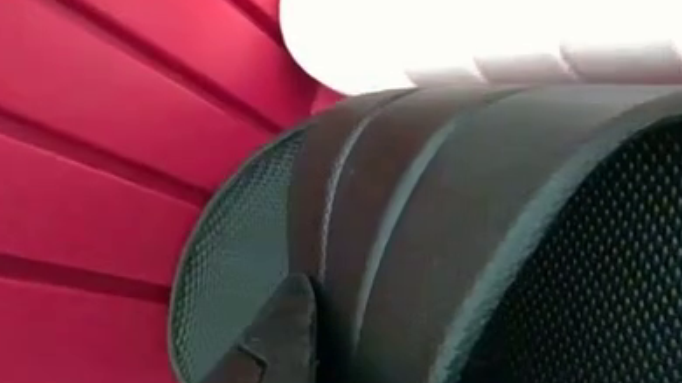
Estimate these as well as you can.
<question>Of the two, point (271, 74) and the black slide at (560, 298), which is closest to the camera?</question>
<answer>The black slide at (560, 298).</answer>
